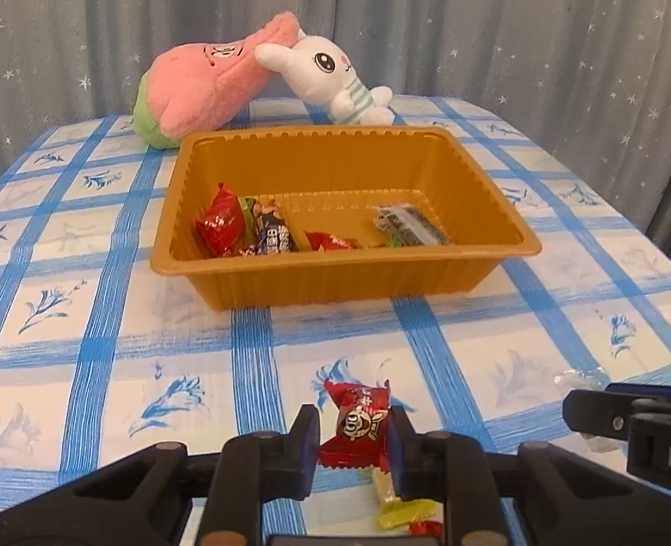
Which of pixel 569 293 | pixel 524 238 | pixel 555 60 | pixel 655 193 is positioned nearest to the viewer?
pixel 524 238

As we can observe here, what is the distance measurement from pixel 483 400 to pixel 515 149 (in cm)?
46.2

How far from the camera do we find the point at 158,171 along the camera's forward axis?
0.495 m

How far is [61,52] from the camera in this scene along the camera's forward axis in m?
0.608

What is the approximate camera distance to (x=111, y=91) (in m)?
0.690

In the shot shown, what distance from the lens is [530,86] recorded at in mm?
837

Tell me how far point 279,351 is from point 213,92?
35.6 cm

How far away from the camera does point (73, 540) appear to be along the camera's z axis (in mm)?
51

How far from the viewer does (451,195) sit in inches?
16.25

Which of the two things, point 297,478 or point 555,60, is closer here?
point 297,478

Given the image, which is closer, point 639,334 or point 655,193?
point 639,334

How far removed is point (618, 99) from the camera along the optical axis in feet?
3.027

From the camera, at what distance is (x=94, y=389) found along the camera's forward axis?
0.258 meters

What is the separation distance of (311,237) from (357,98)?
26.6 centimetres

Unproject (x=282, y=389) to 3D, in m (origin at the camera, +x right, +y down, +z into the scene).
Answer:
(-0.033, 0.072, 0.271)

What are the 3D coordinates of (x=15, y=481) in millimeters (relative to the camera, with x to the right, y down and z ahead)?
(-197, 121, 196)

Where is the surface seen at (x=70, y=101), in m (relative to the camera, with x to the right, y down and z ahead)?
(-0.484, -0.320, 0.668)

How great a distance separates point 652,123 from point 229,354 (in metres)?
1.198

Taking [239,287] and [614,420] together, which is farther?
[239,287]

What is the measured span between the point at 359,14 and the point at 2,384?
0.754m

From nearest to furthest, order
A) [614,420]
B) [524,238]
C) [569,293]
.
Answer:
[614,420] < [524,238] < [569,293]

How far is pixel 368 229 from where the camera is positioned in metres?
0.410

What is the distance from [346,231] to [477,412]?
0.206 metres
